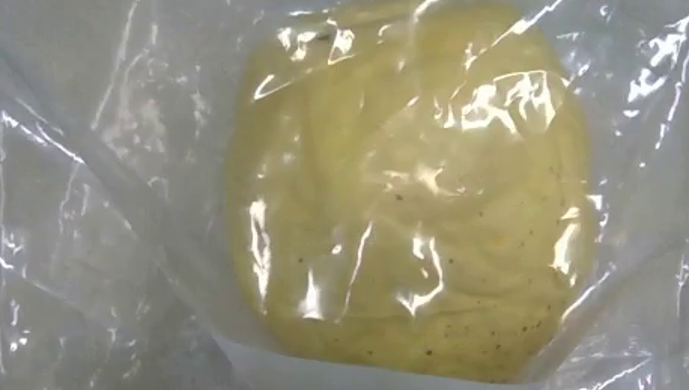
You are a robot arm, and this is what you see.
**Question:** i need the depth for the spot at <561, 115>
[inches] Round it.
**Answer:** ~5 in

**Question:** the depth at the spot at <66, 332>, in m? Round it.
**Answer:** ~0.17 m

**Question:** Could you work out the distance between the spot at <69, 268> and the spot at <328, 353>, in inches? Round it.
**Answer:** ~3 in

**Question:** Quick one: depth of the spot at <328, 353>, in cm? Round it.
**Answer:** ~11 cm

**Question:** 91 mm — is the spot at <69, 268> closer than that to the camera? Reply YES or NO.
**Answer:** NO

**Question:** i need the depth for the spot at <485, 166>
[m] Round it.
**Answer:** ~0.12 m

